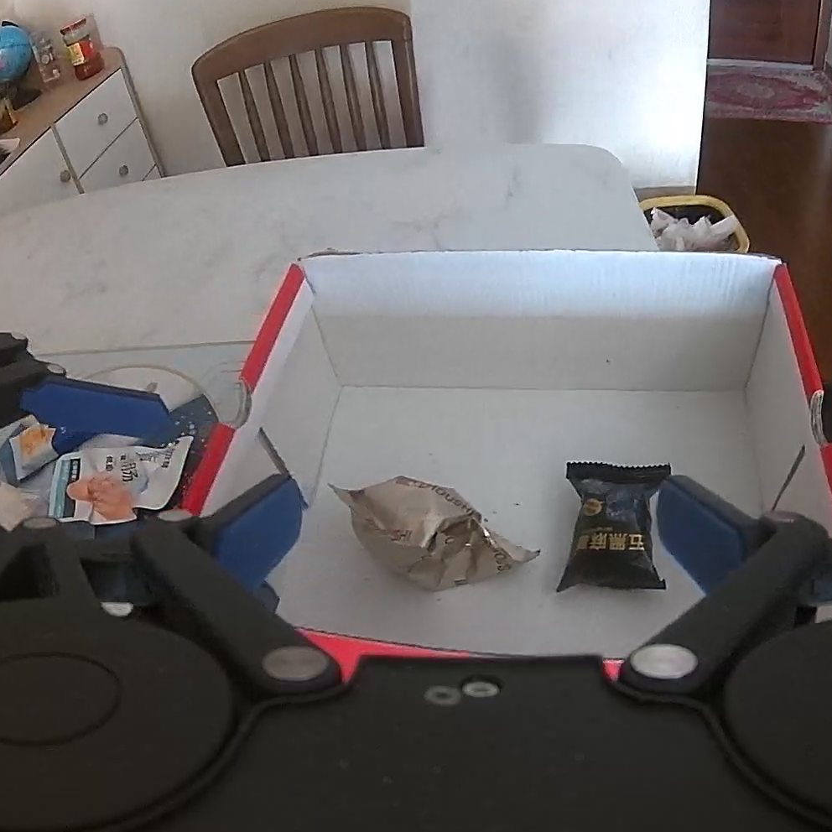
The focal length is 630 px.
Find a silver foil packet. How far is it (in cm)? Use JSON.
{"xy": [423, 531], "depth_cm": 27.8}
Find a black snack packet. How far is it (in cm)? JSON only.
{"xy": [614, 534], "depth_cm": 29.5}
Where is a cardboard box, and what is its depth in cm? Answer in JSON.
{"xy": [470, 371], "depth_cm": 40.2}
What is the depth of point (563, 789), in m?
0.039
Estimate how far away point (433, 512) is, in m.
0.290
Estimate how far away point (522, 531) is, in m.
0.336
